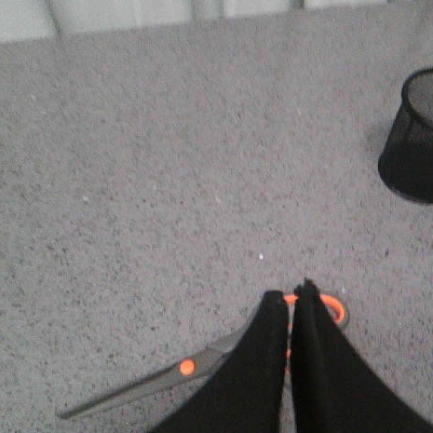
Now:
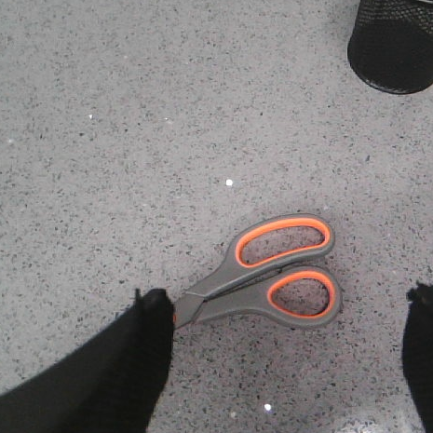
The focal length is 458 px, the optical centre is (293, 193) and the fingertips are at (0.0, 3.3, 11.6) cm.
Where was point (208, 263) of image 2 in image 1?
[231, 324]
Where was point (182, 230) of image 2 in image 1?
[214, 291]
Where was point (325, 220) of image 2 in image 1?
[342, 300]
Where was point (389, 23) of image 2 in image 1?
[415, 146]
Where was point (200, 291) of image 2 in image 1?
[221, 347]
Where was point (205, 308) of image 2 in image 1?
[222, 363]
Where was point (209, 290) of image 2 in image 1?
[228, 347]
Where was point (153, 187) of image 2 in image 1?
[193, 251]
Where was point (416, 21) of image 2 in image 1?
out of view
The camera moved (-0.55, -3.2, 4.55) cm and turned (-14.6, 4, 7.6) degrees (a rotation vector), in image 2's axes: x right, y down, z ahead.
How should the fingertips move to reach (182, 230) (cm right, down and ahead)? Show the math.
Same point in image 1: (214, 291)
Lens distortion: small
Without the rotation = (214, 291) rotated by (14.6, -4, -7.6) degrees = (189, 185)
Parallax in y = 185 - 230 = -45 px
Pixels from centre = 185 - 193 = -8 px
Depth = (focal length · move down - pixels from centre · move ahead) / parallax = (458 · (-3.2) - (-8) · 4.55) / (-45) = (-1465.6 - (-36.4)) / (-45) = -1429.2 / (-45) = 31.8 cm
Right of the camera = (x - centre x) · depth / focal length = (182 - 293) · 31.8 / 458 = -7.7 cm
Down from the camera = (y - centre y) · depth / focal length = (230 - 193) · 31.8 / 458 = 2.6 cm
Offset = (right, down, depth) - fingertips = (-7.7, 2.6, 31.8) - (0.0, 3.3, 11.6) = (-7.7, -0.7, 20.2) cm
If I closed now, would that point be between the fingertips? no
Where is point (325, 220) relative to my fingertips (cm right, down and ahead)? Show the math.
Same point in image 1: (342, 300)
Lens distortion: small
Without the rotation = (342, 300) rotated by (14.6, -4, -7.6) degrees = (315, 176)
Parallax in y = 176 - 220 = -44 px
Pixels from centre = 176 - 193 = -17 px
Depth = (focal length · move down - pixels from centre · move ahead) / parallax = (458 · (-3.2) - (-17) · 4.55) / (-44) = (-1465.6 - (-77.35)) / (-44) = -1388.25 / (-44) = 31.6 cm
Right of the camera = (x - centre x) · depth / focal length = (325 - 293) · 31.6 / 458 = 2.2 cm
Down from the camera = (y - centre y) · depth / focal length = (220 - 193) · 31.6 / 458 = 1.9 cm
Offset = (right, down, depth) - fingertips = (2.2, 1.9, 31.6) - (0.0, 3.3, 11.6) = (2.2, -1.4, 20.0) cm
If I closed now, would that point be between the fingertips? no
